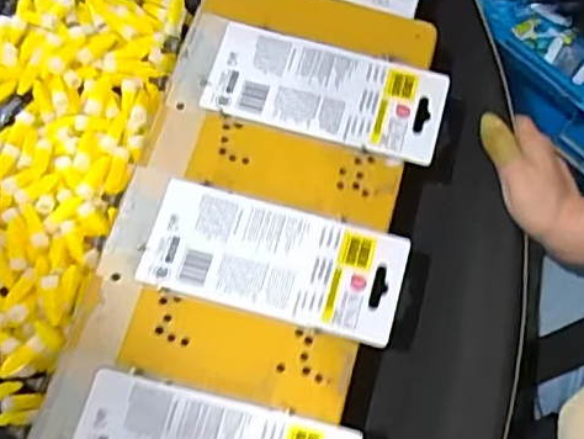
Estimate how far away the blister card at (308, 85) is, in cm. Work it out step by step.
Edge pixels: (211, 63), (441, 122)
Actual size ≈ 16.1 cm
Size in pixels = √((441 - 211)² + (122 - 63)²) = 237 px
Focal length ≈ 690 px
Distance from the camera = focal length · actual size / size in pixels = 690 · 16.1 / 237 = 46.9 cm
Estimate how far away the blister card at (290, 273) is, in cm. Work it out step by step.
Edge pixels: (150, 228), (400, 297)
Actual size ≈ 16.1 cm
Size in pixels = √((400 - 150)² + (297 - 228)²) = 259 px
Distance from the camera = focal length · actual size / size in pixels = 690 · 16.1 / 259 = 42.9 cm
